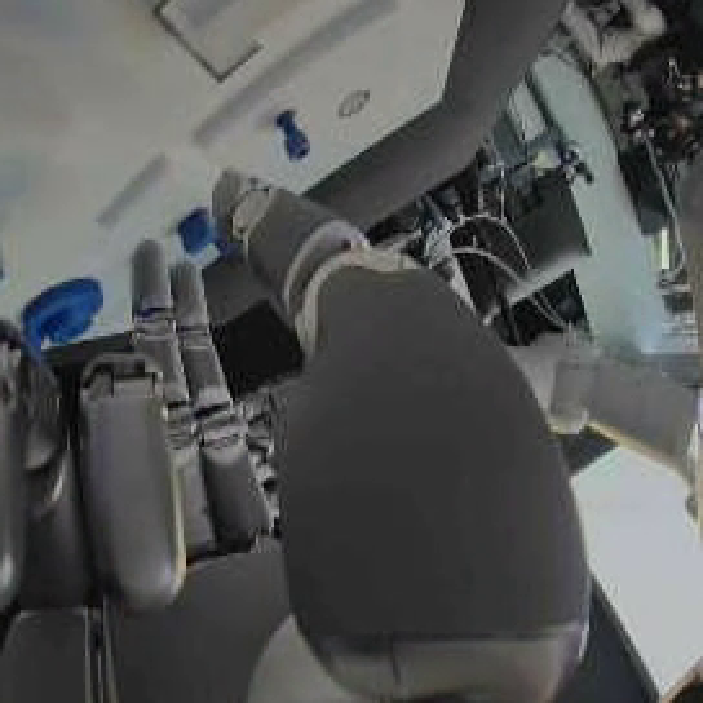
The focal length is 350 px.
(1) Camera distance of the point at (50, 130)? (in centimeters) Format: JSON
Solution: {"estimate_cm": 8.2}
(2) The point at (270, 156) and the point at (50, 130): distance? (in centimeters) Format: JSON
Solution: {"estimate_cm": 13.4}
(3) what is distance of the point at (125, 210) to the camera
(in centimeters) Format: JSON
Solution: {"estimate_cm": 15.8}
